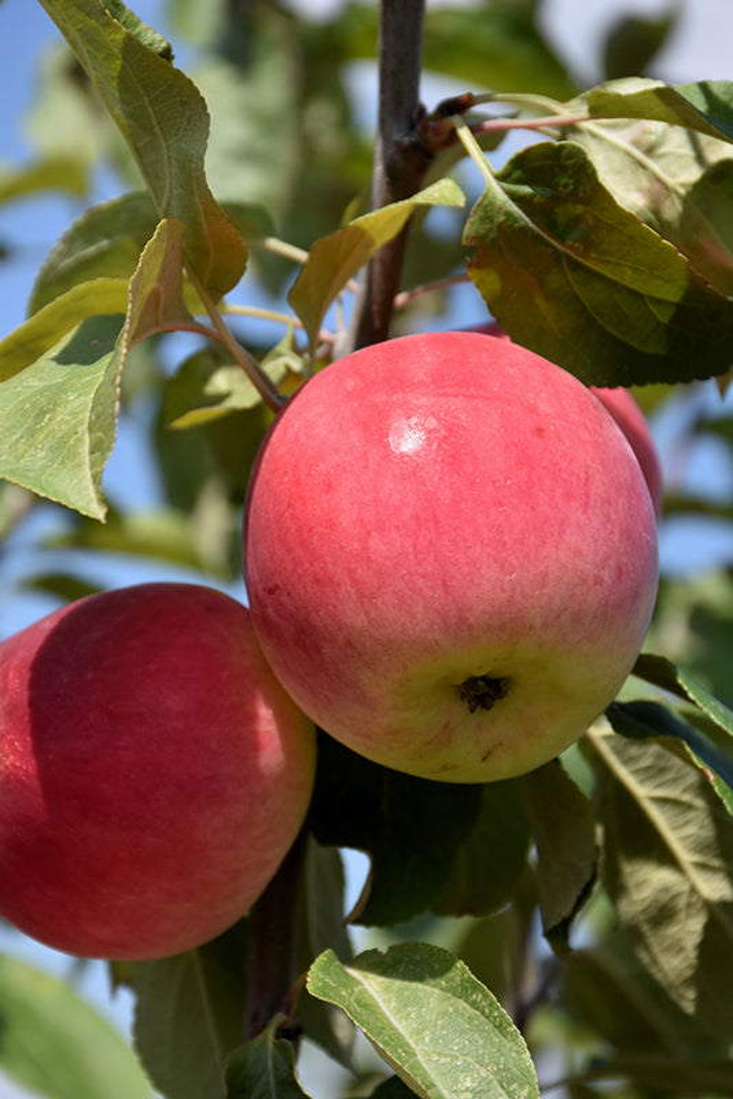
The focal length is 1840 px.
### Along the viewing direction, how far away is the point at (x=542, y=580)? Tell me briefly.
About 28.2 centimeters from the camera.

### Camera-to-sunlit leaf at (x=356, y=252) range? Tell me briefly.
Depth: 32.6 centimeters.

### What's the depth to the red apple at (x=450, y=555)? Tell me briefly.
Depth: 28.1 centimeters.

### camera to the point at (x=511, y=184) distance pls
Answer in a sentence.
The point at (x=511, y=184) sits about 32.2 centimeters away.

